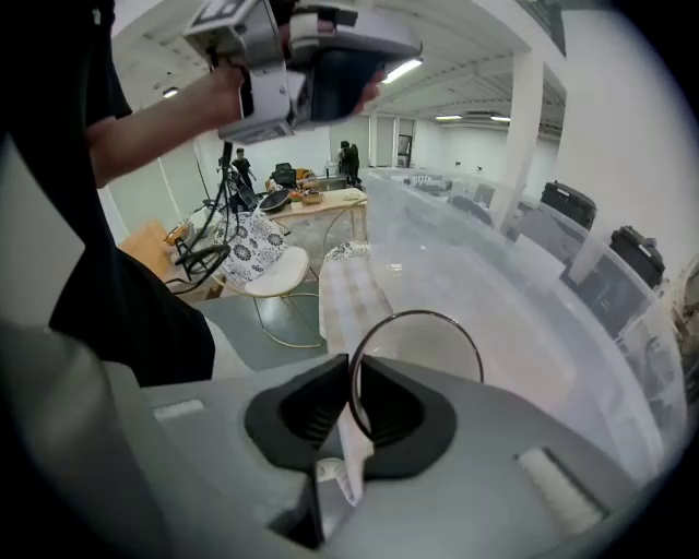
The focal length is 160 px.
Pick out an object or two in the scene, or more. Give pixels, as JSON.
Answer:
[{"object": "cup", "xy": [421, 351]}]

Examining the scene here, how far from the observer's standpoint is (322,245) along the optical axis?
277.7 centimetres

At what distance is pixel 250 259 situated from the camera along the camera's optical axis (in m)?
0.778

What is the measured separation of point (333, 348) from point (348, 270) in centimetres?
25.8

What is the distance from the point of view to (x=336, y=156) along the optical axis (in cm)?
514.4

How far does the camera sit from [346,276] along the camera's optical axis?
49.6cm

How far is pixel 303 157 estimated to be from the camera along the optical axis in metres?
4.910

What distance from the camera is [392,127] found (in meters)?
4.723

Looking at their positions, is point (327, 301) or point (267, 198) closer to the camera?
point (327, 301)

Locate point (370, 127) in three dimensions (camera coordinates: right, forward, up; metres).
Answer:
(0.618, 4.640, 5.231)

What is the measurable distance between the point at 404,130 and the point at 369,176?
23.241 feet

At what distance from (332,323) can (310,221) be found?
11.148ft

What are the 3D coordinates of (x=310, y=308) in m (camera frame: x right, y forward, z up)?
(-0.317, 1.192, -0.250)

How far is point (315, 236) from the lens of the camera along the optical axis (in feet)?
9.839

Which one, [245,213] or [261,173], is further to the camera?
[261,173]

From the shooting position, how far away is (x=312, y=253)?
265.2cm

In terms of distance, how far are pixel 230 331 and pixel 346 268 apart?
1.126 metres

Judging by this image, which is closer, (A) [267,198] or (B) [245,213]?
(B) [245,213]
